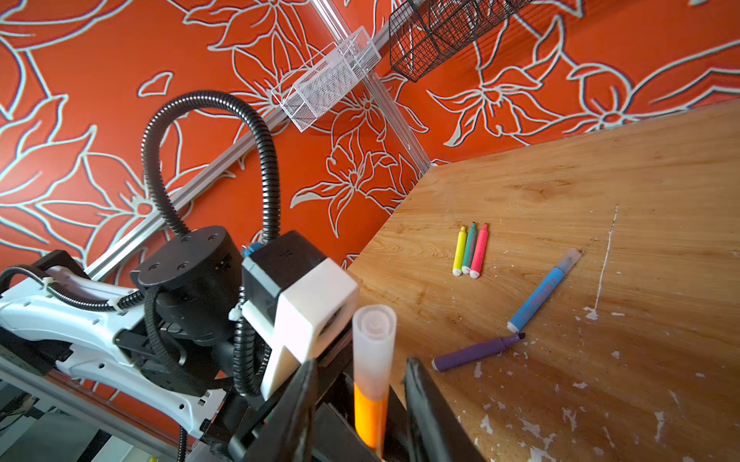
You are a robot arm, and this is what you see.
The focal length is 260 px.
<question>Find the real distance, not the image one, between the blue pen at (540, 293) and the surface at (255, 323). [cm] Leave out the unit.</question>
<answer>34.8</answer>
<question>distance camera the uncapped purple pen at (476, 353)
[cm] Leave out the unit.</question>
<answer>33.3</answer>
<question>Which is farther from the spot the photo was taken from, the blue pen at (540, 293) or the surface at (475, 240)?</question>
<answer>surface at (475, 240)</answer>
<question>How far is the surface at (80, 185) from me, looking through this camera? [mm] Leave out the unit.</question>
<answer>538</answer>
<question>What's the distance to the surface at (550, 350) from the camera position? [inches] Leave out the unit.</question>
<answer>11.4</answer>
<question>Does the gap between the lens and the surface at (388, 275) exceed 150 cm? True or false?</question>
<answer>false</answer>
